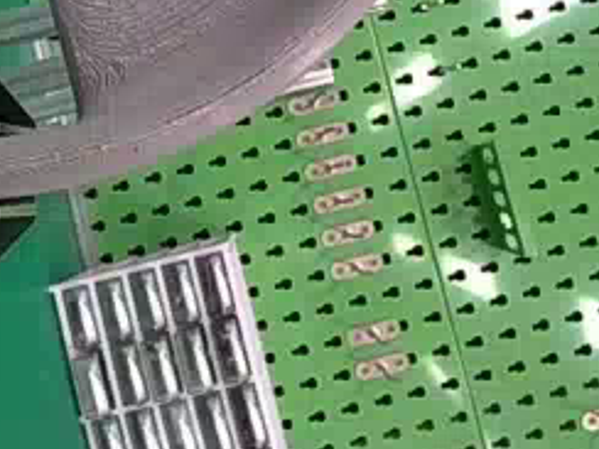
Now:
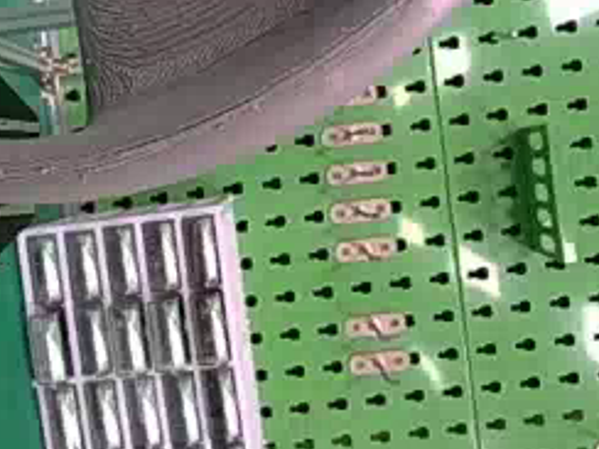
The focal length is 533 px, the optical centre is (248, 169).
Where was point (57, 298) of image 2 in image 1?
[94, 340]
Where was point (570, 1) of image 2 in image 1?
[501, 33]
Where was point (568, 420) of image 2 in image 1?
[554, 397]
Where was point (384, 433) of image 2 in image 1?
[395, 429]
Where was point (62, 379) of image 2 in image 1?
[106, 411]
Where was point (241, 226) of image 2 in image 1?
[245, 260]
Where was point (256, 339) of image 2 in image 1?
[270, 359]
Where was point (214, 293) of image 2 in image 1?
[230, 319]
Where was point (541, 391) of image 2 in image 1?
[527, 373]
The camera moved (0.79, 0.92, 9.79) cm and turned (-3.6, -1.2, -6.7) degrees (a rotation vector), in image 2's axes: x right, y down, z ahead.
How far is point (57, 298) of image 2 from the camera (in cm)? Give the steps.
Same point in image 1: (94, 340)
Lens distortion: small
Corrected for the turn = (94, 340) rotated by (3.6, 1.2, 6.7) degrees = (92, 285)
Disparity in x = 92 - 57 = 35 px
Pixels from centre = 92 - 248 = -156 px
Depth = (focal length · move right - pixels from centre · move ahead) / disparity = (533 · 0.79 - (-156) · 9.79) / 35 = (421.07 - (-1527.24)) / 35 = 1948.31 / 35 = 55.7 cm
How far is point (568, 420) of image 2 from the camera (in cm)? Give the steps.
Same point in image 1: (554, 397)
Lens distortion: small
Corrected for the turn = (554, 397) rotated by (3.6, 1.2, 6.7) degrees = (534, 395)
Disparity in x = 534 - 568 = -34 px
Pixels from centre = 534 - 248 = 286 px
Depth = (focal length · move right - pixels from centre · move ahead) / disparity = (533 · 0.79 - 286 · 9.79) / (-34) = (421.07 - 2799.94) / (-34) = -2378.87 / (-34) = 70.0 cm
